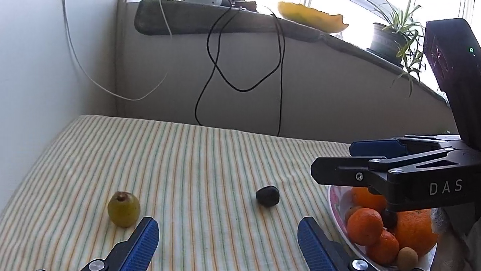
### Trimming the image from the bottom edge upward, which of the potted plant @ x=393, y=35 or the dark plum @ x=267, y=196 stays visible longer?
The potted plant.

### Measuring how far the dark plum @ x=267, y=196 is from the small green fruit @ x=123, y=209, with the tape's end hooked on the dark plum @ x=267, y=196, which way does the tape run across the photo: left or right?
Left.

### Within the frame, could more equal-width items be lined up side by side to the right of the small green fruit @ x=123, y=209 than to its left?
Yes.

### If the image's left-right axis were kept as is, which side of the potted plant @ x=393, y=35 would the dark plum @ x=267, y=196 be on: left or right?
Left.

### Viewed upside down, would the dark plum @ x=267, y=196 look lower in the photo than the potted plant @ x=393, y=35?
No.

